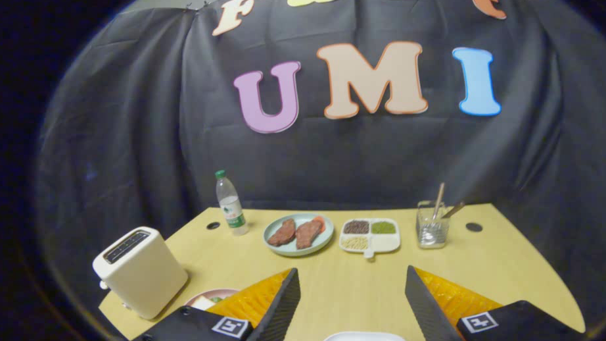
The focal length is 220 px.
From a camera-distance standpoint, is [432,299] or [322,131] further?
[322,131]

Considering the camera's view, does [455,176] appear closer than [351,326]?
No

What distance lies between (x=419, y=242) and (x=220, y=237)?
0.603m

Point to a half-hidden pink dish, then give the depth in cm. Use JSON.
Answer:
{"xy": [213, 298], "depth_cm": 35.2}

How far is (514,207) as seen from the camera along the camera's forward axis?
50.8cm

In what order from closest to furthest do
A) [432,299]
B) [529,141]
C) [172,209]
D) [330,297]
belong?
1. [432,299]
2. [330,297]
3. [529,141]
4. [172,209]

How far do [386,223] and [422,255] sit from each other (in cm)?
17.0

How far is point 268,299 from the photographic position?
9.5 centimetres

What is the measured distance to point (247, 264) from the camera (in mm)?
505

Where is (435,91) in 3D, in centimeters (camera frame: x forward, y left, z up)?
(54.5, -39.4, 30.1)

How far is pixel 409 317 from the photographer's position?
259mm

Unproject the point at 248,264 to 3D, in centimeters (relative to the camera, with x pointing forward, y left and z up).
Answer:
(50.2, 15.7, -27.2)

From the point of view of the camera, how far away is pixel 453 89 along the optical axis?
0.521 meters

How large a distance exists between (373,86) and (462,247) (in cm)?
59.5

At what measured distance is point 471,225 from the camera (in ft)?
1.517

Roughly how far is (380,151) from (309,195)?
1.063 ft

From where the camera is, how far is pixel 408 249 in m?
0.450

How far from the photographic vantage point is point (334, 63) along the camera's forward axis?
0.618m
